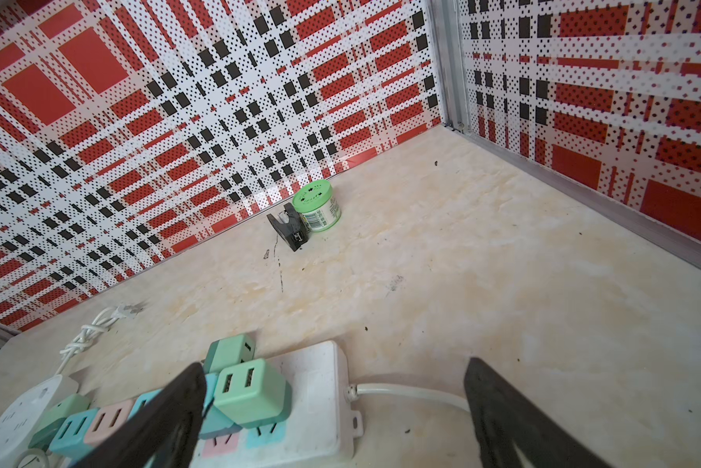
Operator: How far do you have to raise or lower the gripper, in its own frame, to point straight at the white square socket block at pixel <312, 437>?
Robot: 11.9 cm down
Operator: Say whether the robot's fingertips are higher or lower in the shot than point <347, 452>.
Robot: higher
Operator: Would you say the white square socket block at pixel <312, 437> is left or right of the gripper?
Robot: left
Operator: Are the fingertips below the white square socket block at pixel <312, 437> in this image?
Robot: no
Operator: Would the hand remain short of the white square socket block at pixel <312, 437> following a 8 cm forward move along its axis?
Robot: no
